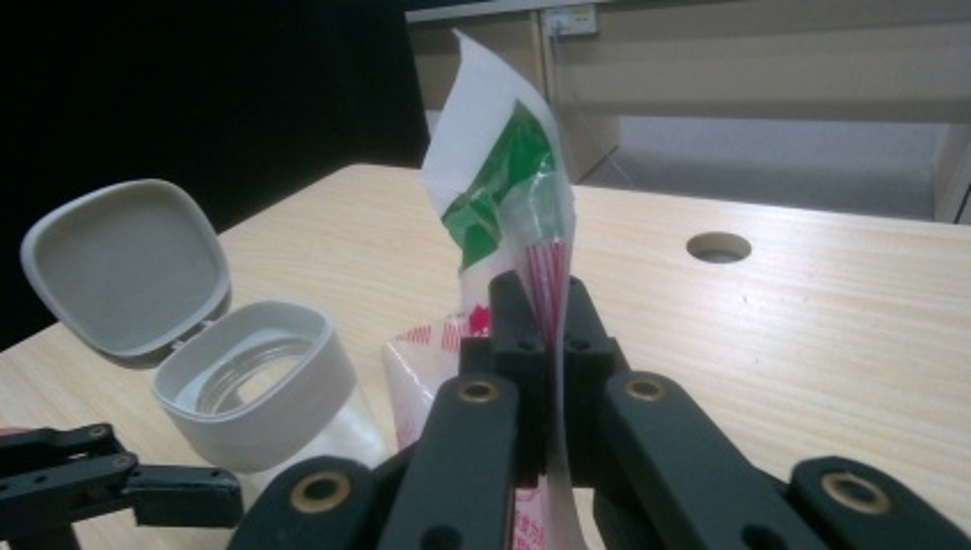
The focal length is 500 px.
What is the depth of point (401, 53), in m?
1.217
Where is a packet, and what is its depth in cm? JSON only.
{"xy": [493, 173], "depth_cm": 12.6}
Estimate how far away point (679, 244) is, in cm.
42.7
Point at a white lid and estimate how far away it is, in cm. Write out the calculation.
Location: (122, 260)
Edge pixels: (82, 197), (176, 338)
Apparent size = sqrt((176 - 82)**2 + (338 - 197)**2) = 169 px
Real size ~ 7.7 cm
Depth = focal length * real size / apparent size = 500 * 7.7 / 169 = 22.8 cm
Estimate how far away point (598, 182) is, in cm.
204.0
